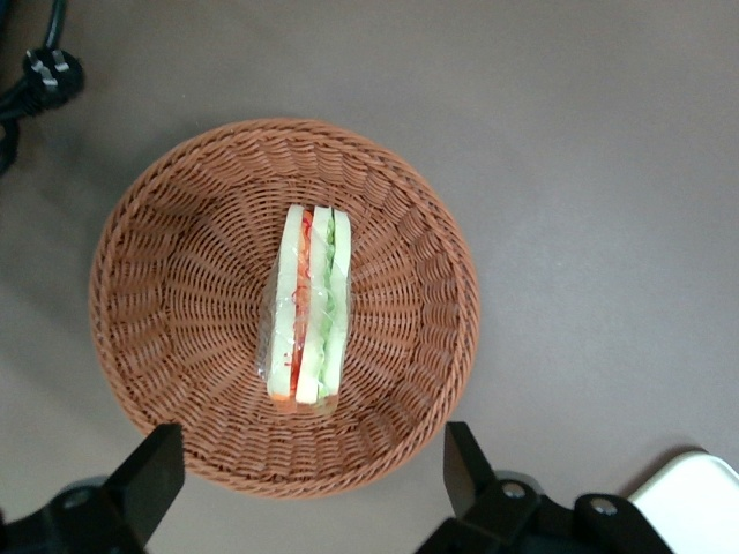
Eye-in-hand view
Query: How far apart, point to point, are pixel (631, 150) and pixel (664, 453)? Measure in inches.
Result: 10.9 in.
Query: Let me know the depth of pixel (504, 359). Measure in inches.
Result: 15.6 in.
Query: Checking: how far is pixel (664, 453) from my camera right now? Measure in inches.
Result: 16.2 in.
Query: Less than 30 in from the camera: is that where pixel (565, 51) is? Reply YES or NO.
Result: YES.
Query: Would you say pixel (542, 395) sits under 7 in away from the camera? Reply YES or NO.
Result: NO.
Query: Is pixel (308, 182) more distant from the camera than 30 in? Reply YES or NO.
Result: NO.
